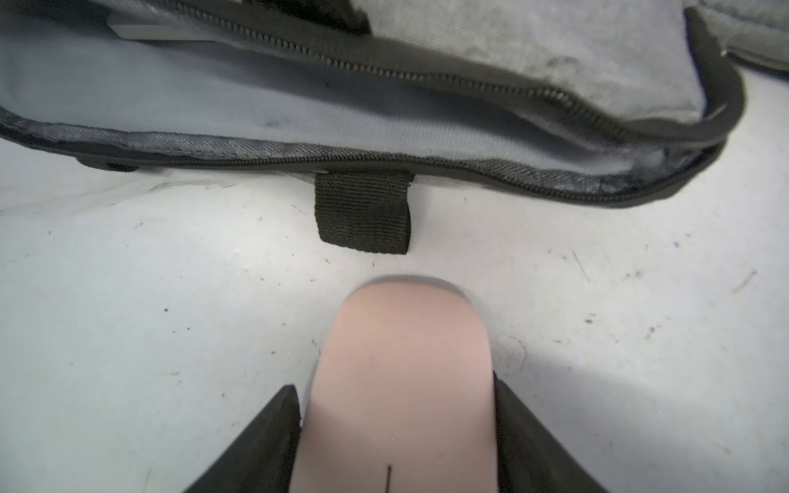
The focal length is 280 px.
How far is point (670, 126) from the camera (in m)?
0.078
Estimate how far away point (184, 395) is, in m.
0.110
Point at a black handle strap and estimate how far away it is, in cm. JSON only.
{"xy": [363, 214], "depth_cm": 10.6}
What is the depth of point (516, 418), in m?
0.076
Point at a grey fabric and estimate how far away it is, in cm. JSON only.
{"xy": [606, 48], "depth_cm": 8.2}
